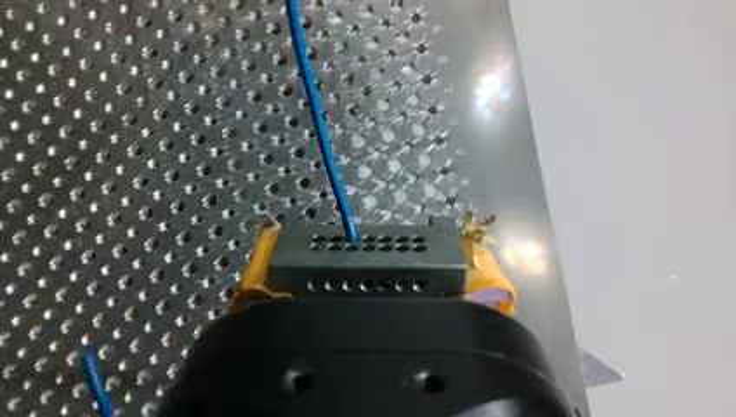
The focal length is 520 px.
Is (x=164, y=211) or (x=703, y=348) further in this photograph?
(x=703, y=348)

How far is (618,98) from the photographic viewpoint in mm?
355

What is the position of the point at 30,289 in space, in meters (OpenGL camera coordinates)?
(-0.212, -0.047, -0.329)

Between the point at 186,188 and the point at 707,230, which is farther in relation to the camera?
the point at 707,230

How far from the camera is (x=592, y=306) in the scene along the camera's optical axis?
0.35 meters

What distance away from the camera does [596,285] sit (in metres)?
0.35

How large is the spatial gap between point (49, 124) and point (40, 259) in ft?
0.28

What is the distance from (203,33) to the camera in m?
0.34

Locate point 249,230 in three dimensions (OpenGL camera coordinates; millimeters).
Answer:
(-75, -10, -334)

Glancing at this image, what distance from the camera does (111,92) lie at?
334mm

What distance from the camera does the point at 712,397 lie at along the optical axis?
35.7 cm

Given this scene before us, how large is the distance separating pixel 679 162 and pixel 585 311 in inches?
4.75

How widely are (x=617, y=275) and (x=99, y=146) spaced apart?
35.1 centimetres

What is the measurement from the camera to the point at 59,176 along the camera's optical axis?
33.2cm

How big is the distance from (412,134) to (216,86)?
0.429 ft

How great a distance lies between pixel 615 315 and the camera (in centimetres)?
35.3

